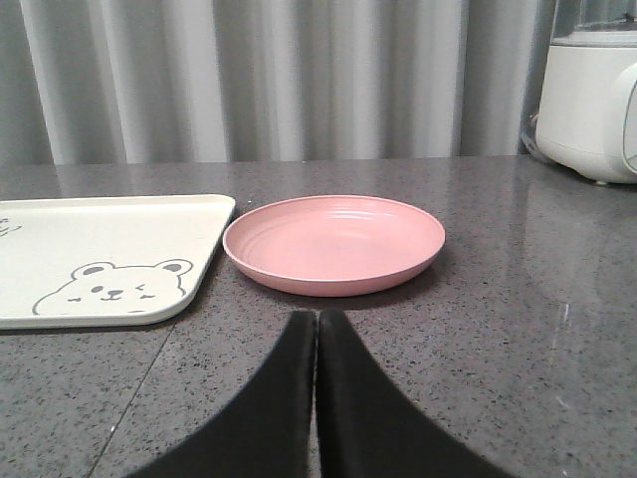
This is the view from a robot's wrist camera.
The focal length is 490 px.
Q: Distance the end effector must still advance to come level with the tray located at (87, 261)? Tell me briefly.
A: 30.5 cm or so.
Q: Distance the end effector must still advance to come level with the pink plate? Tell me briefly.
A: 31.7 cm or so.
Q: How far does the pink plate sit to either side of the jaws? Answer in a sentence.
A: I'd say 0.8 cm right.
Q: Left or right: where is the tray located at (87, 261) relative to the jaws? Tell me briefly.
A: Left!
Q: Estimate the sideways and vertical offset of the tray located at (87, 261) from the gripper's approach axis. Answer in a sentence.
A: It's 20.4 cm left and 12.1 cm down.
